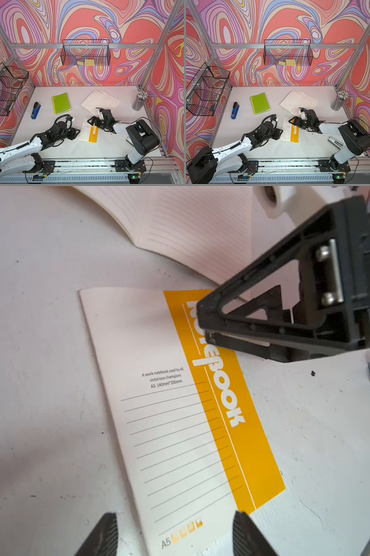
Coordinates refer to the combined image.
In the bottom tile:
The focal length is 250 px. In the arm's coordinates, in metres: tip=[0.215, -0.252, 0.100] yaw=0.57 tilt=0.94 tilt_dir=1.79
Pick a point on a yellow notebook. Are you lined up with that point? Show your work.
Yellow notebook: pixel (170, 436)
Where the gripper would land, going straight down: (118, 514)
Gap right in the picture ≈ 0.037 m
Gap up in the picture ≈ 0.051 m
Picture right, in the arm's axes = (cos(yaw), sin(yaw)) = (cos(0.57), sin(0.57)) = (0.842, 0.540)
Picture up, in the arm's axes = (-sin(yaw), cos(yaw)) = (-0.540, 0.842)
Move = gap right × picture right + gap up × picture up = 0.037 × (0.842, 0.540) + 0.051 × (-0.540, 0.842) = (0.004, 0.063) m
Target = tip + move = (0.215, -0.252) + (0.004, 0.063) = (0.219, -0.189) m
Length of the move = √(0.004² + 0.063²) = 0.063 m
Lined up (within 0.02 m)? 0.063 ≥ 0.02, so no
